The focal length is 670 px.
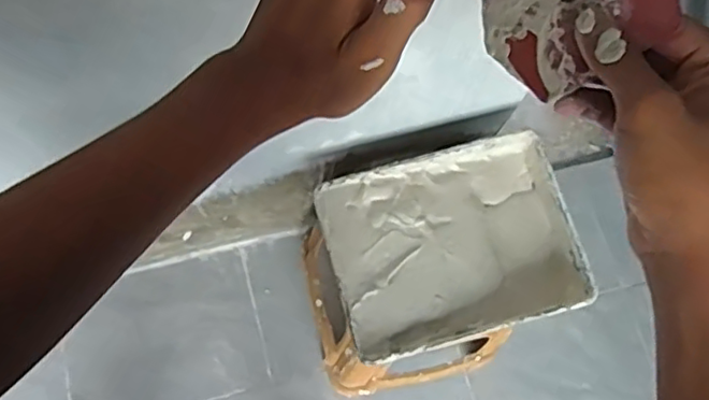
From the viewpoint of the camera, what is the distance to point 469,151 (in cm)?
101.3

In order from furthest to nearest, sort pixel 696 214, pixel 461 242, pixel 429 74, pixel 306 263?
pixel 306 263 → pixel 461 242 → pixel 429 74 → pixel 696 214

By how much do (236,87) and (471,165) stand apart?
2.518 ft

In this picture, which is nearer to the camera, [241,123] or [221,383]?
[241,123]

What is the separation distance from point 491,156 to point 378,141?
0.17 m

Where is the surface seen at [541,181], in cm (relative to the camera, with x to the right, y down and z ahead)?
(29.3, -2.9, 105.2)

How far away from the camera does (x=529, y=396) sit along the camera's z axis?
1343mm

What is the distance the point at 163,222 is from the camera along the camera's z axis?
0.32 metres

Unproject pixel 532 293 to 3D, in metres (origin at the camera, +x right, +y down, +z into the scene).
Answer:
(0.266, 0.139, 1.005)

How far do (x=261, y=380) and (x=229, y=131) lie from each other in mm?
1149

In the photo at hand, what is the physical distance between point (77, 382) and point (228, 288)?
0.34m

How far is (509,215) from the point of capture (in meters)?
1.03

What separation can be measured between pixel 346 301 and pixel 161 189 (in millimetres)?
672

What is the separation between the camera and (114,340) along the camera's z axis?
4.492 feet

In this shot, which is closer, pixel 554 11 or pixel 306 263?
pixel 554 11

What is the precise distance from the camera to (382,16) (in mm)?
277

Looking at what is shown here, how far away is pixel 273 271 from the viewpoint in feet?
4.66

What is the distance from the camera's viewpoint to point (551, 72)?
33.2 cm

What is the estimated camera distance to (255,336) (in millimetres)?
1398

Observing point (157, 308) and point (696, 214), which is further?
point (157, 308)

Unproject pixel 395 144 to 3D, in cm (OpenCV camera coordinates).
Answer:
(6.6, -8.8, 107.2)

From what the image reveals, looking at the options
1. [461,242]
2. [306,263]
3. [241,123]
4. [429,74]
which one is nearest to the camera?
[241,123]

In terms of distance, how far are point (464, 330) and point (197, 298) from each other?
0.67 metres
